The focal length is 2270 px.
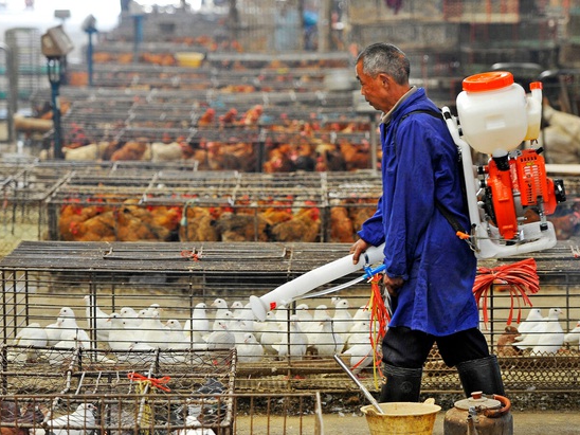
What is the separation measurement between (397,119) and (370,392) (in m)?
3.58

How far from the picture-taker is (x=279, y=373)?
13.3 meters

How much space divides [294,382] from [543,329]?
1718 millimetres

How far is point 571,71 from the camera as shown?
28.3 m

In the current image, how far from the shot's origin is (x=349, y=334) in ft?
46.4

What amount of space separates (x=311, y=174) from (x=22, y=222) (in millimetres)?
3020

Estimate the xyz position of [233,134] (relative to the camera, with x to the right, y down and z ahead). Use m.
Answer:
(-0.74, -1.08, 29.76)

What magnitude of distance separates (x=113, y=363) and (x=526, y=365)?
2.99 metres

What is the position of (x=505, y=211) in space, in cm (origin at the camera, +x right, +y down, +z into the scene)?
(91, -3, 955)

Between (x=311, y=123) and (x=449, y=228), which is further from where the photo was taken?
(x=311, y=123)

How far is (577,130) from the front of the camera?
104 ft

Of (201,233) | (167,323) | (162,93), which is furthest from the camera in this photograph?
(162,93)

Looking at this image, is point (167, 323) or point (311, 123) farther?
point (311, 123)

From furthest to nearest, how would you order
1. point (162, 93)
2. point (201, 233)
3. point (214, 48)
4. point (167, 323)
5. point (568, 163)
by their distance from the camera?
point (214, 48) → point (162, 93) → point (568, 163) → point (201, 233) → point (167, 323)

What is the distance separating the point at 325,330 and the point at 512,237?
4400mm

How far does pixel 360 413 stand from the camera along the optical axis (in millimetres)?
13138

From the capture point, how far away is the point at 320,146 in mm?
27779

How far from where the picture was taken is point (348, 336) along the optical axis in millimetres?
14185

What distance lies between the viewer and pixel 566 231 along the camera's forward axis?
812 inches

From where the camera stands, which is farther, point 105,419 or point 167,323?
point 167,323

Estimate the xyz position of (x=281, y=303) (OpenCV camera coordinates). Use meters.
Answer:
(-0.04, 0.39, 10.26)

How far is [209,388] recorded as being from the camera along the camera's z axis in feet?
33.1

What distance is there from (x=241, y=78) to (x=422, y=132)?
34.6m
